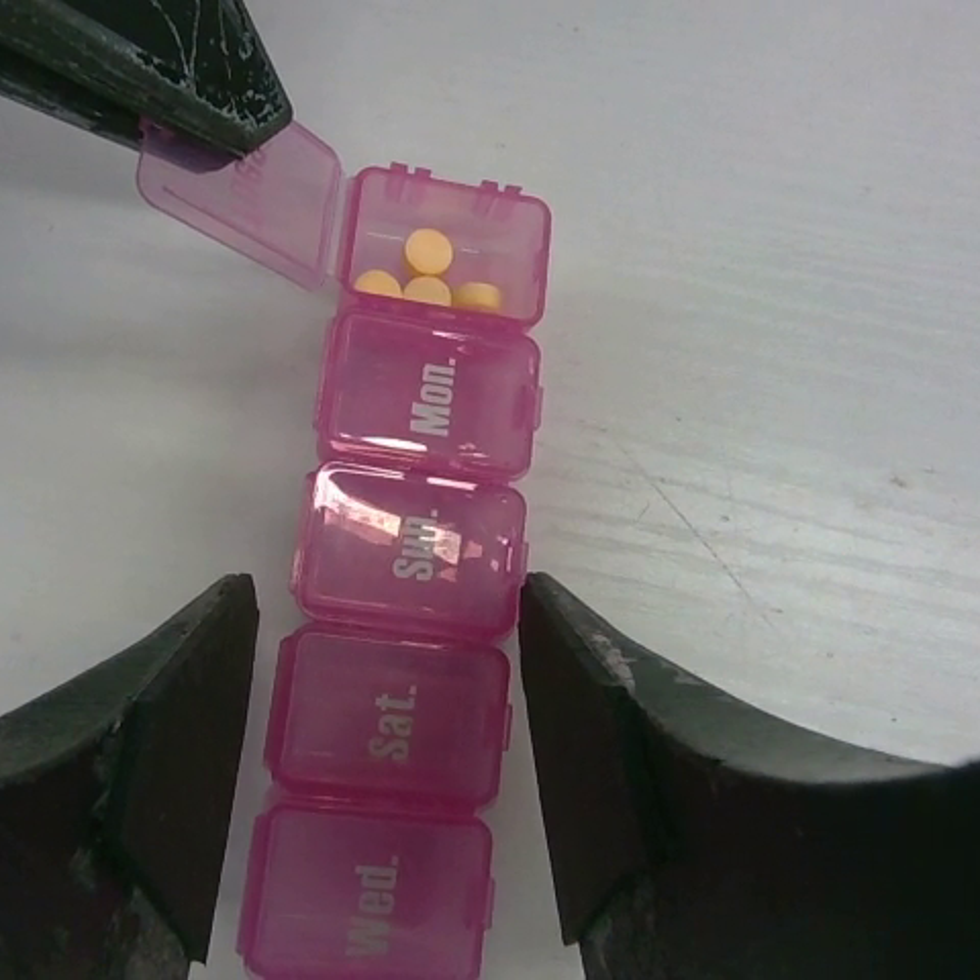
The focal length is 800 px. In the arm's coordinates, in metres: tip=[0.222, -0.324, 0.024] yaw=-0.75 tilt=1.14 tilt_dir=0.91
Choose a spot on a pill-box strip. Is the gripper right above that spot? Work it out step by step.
Pill-box strip: at (415, 552)
Going straight down, the gripper lands at: (383, 591)
Error right in the image ≈ 0.009 m
Error up in the image ≈ 0.005 m
Image right, in the arm's axes = (cos(yaw), sin(yaw)) = (cos(-0.75), sin(-0.75)) = (0.732, -0.682)
Image up, in the arm's axes = (-sin(yaw), cos(yaw)) = (0.682, 0.732)
Move = error right × image right + error up × image up = 0.009 × (0.732, -0.682) + 0.005 × (0.682, 0.732) = (0.010, -0.002) m
New position = tip + move = (0.222, -0.324) + (0.010, -0.002) = (0.232, -0.326) m
Distance to move = √(0.010² + (-0.002)²) = 0.010 m
Lined up (within 0.02 m)? 0.010 < 0.02, so yes
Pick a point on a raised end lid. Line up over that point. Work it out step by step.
Raised end lid: at (243, 194)
Going straight down, the gripper lands at: (383, 591)
Error right in the image ≈ -0.016 m
Error up in the image ≈ 0.061 m
Image right, in the arm's axes = (cos(yaw), sin(yaw)) = (cos(-0.75), sin(-0.75)) = (0.732, -0.682)
Image up, in the arm's axes = (-sin(yaw), cos(yaw)) = (0.682, 0.732)
Move = error right × image right + error up × image up = -0.016 × (0.732, -0.682) + 0.061 × (0.682, 0.732) = (0.030, 0.056) m
New position = tip + move = (0.222, -0.324) + (0.030, 0.056) = (0.252, -0.268) m
Distance to move = √(0.030² + 0.056²) = 0.064 m
Lined up before moving (within 0.02 m)? 0.064 ≥ 0.02, so no
